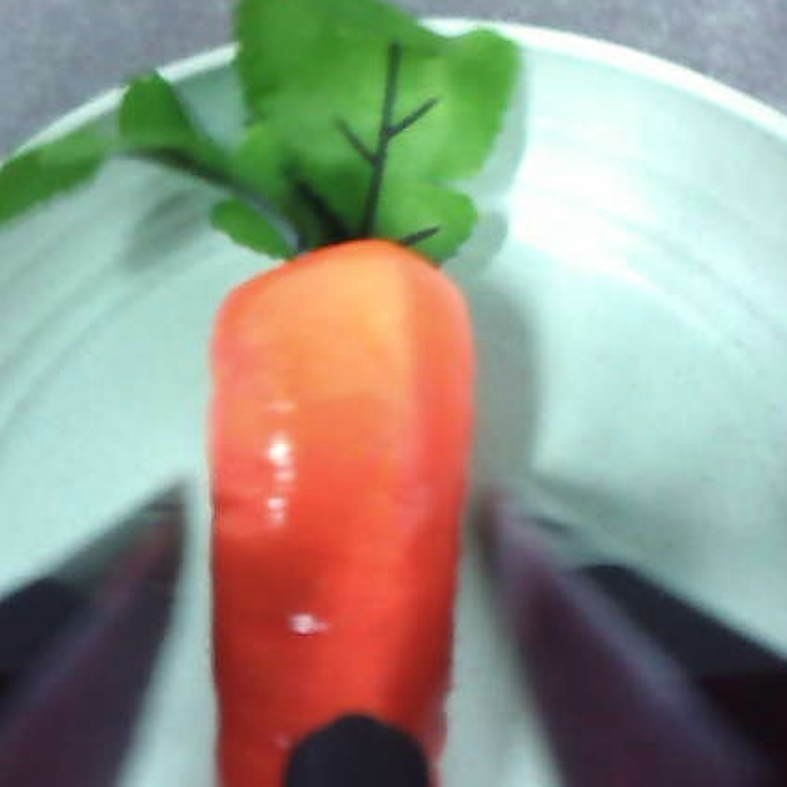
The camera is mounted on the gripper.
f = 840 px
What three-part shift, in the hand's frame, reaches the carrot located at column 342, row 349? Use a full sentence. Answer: The move that takes the tool tip to the carrot located at column 342, row 349, in its own frame, is 0.0 cm left, 3.3 cm up and 1.7 cm back.
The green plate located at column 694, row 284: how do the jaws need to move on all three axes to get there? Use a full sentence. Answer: The fingertips will meet the green plate located at column 694, row 284 after a gripper-frame move of 5.9 cm right, 3.0 cm up and 1.9 cm forward.
